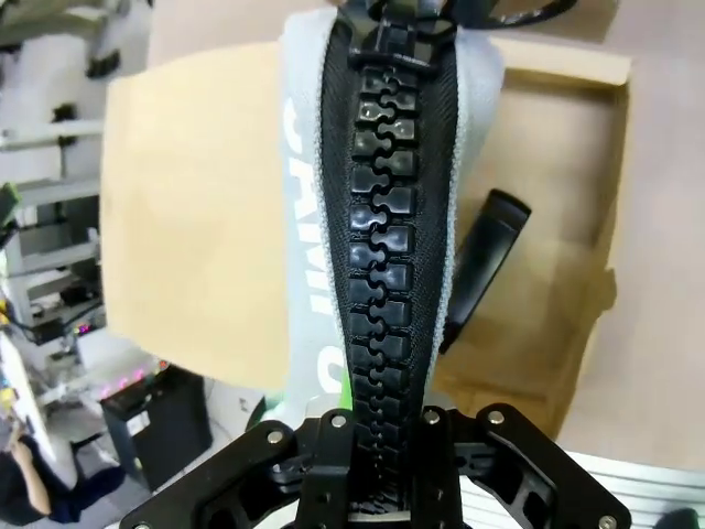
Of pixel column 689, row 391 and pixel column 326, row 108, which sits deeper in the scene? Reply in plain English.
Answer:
Of pixel column 689, row 391 and pixel column 326, row 108, the more distant from the viewpoint is pixel column 689, row 391.
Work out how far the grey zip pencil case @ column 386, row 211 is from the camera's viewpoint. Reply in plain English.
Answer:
The depth of the grey zip pencil case @ column 386, row 211 is 79 millimeters.
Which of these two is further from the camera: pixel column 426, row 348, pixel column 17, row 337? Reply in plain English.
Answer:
Of pixel column 426, row 348 and pixel column 17, row 337, the more distant from the viewpoint is pixel column 17, row 337.
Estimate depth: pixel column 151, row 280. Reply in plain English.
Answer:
Looking through the camera, pixel column 151, row 280 is about 294 millimeters away.
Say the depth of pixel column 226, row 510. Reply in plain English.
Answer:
The estimated depth of pixel column 226, row 510 from the camera is 86 millimeters.
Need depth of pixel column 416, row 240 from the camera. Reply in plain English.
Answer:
The distance between the camera and pixel column 416, row 240 comes out to 80 millimeters.
